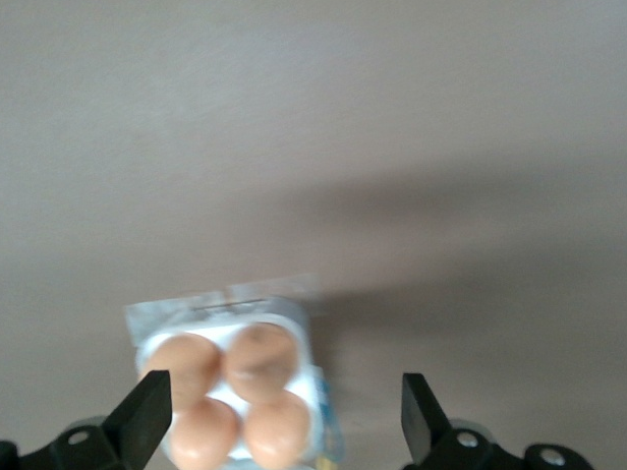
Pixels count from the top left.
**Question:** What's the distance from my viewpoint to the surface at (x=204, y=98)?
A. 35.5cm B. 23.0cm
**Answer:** B

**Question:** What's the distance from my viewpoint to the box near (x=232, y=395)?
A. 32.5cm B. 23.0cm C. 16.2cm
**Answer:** B

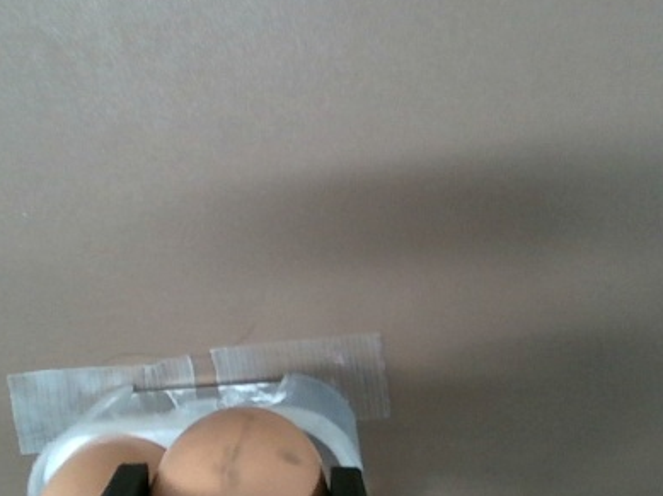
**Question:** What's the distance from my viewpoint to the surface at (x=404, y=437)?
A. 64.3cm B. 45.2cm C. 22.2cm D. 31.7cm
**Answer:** C

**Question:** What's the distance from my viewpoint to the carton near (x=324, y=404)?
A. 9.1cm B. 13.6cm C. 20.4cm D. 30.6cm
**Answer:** C

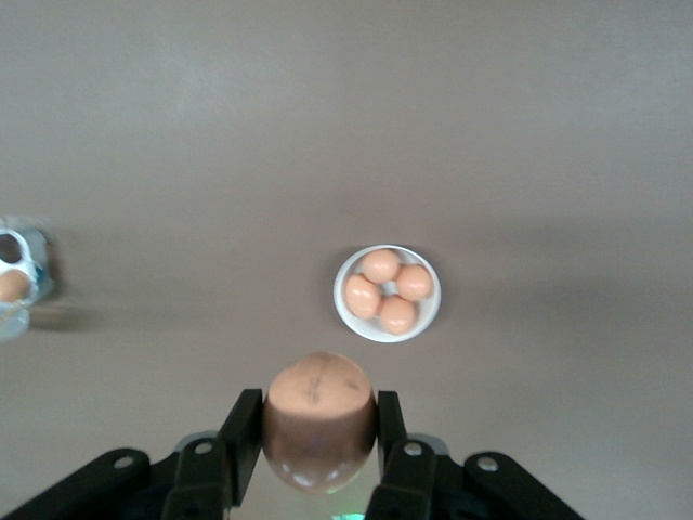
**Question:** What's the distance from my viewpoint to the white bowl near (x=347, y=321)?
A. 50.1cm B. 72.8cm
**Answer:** A

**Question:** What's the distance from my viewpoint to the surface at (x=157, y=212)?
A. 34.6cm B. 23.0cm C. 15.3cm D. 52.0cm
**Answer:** D

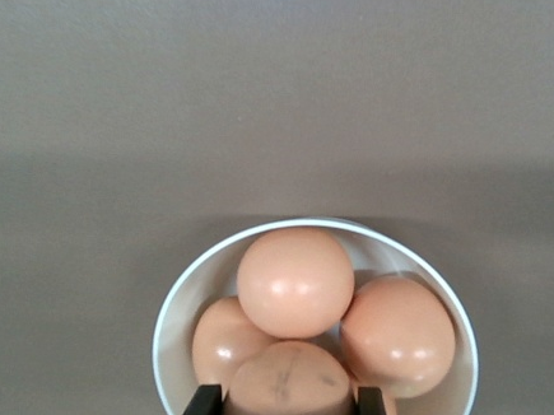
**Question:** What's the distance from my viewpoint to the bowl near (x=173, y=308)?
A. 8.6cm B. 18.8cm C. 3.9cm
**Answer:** B

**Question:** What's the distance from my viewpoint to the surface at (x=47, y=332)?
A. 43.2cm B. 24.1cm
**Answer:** B

